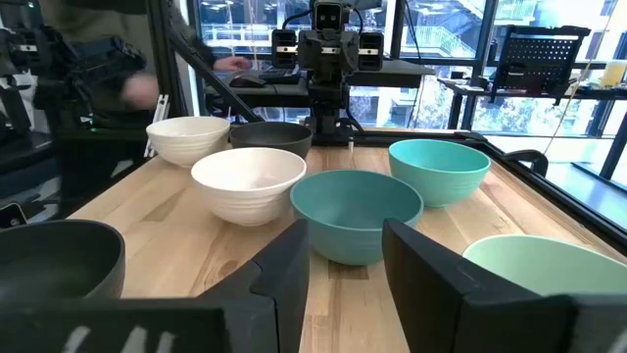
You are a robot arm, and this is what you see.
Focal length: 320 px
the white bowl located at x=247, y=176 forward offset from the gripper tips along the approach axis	14.5 in.
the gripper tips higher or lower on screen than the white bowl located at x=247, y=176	Lower.
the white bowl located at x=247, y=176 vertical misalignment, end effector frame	Down: 4.6 in.
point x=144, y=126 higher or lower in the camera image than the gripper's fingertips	Higher.
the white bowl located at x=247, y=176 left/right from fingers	Left: 4.8 in.
